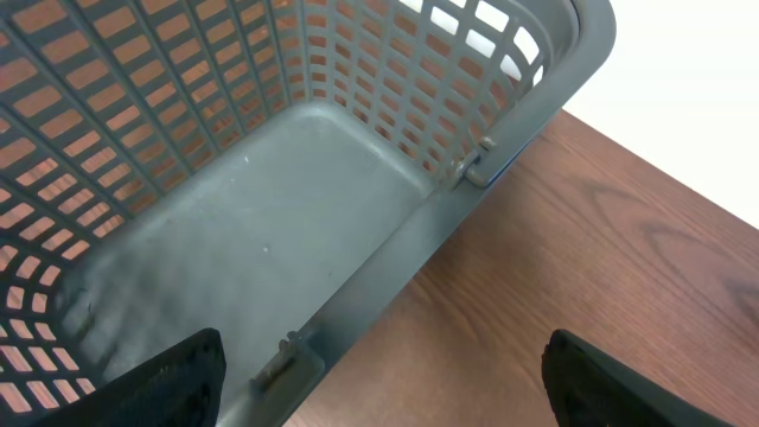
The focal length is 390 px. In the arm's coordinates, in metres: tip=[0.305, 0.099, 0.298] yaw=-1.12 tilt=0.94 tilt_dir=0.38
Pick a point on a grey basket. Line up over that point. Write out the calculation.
Grey basket: at (498, 142)
Where the gripper would land: (349, 397)
Error right in the picture: about 0.053 m
Error up in the picture: about 0.091 m
Picture right, in the arm's axes = (cos(yaw), sin(yaw)) = (cos(-1.12), sin(-1.12)) = (0.436, -0.900)
Picture up, in the arm's axes = (-sin(yaw), cos(yaw)) = (0.900, 0.436)
Move = error right * picture right + error up * picture up = 0.053 * (0.436, -0.900) + 0.091 * (0.900, 0.436) = (0.105, -0.008) m
Goal = tip + move = (0.305, 0.099) + (0.105, -0.008) = (0.410, 0.091) m
Length of the move = sqrt(0.105^2 + (-0.008)^2) = 0.105 m
Lined up before moving (within 0.02 m)? 0.105 >= 0.02, so no
